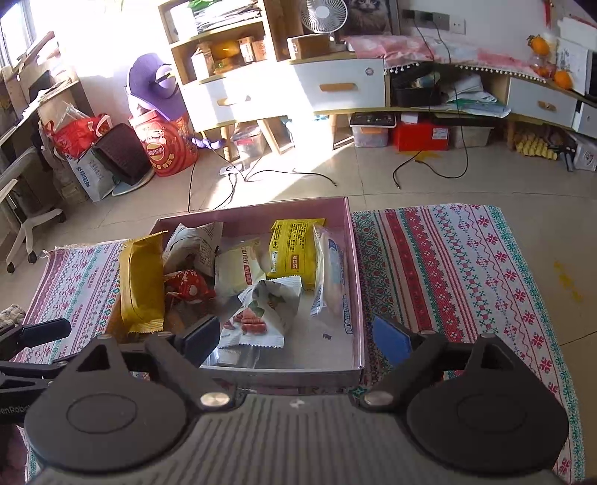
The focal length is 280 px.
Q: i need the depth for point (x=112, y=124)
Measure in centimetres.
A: 119.4 cm.
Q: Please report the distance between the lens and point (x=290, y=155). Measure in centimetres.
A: That's 112.4 cm.
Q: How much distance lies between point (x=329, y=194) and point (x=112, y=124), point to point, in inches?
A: Straight line: 51.2 in.
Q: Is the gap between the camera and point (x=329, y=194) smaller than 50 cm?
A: No.
